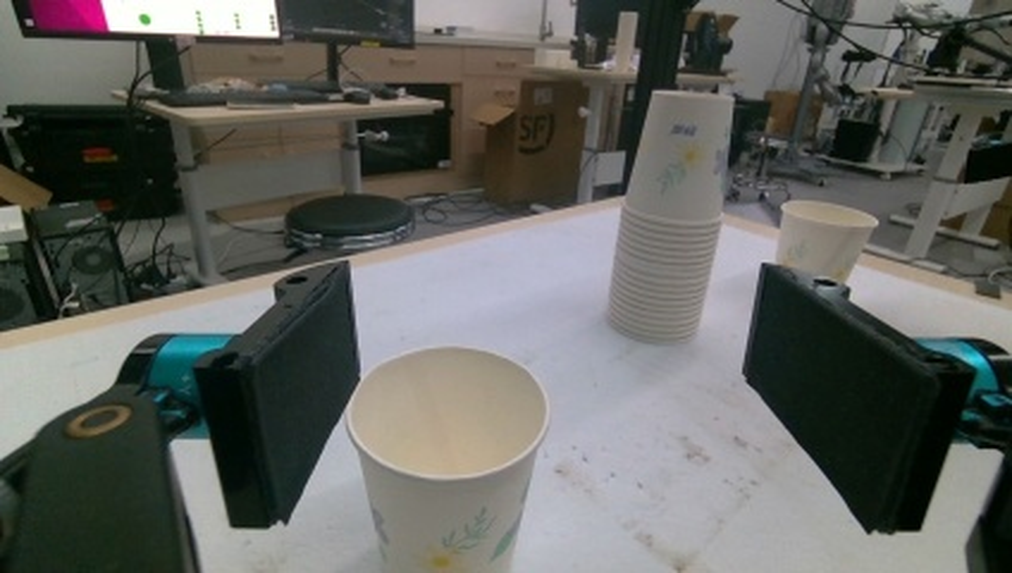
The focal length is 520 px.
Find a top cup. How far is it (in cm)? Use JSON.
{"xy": [679, 168], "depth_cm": 33.8}
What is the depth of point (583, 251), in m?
0.547
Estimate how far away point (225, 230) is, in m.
2.176
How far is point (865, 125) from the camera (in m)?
4.031
